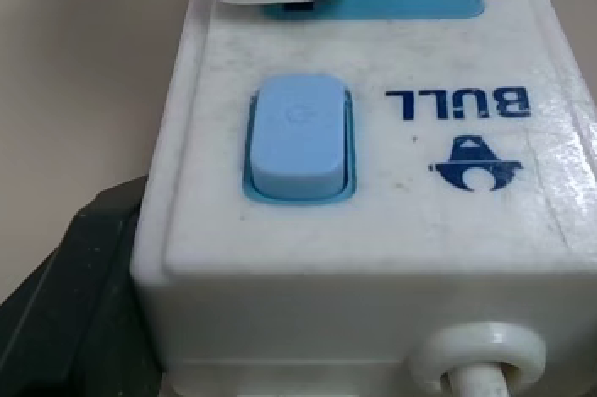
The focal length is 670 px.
Operator: how far is the power strip at (452, 225) from the light blue switch at (298, 144) in real life
I need it in cm. No need to be exact. Just the number.
Robot: 2
Operator: What would you say the width of the light blue switch is? I need it in cm. No need to be exact. Just the number.
Robot: 1
Operator: depth from camera for the power strip at (452, 225)
I need it in cm. No need to be exact. Just the number.
Robot: 7
